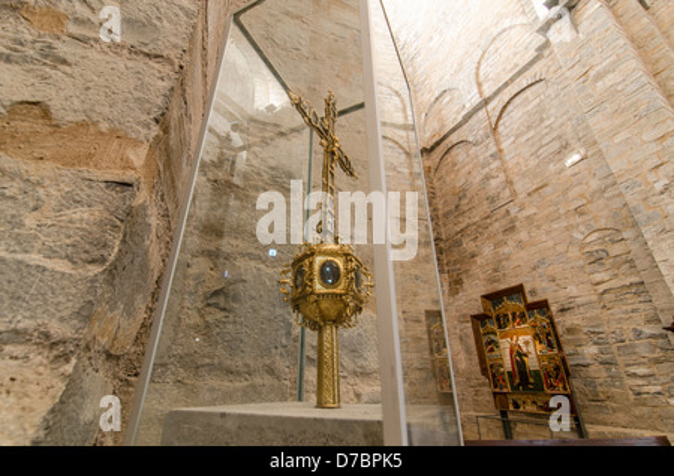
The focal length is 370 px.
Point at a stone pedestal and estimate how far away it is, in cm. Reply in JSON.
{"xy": [274, 425], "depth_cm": 84.5}
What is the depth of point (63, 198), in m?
0.854
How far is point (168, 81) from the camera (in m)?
1.071
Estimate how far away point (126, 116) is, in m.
0.984
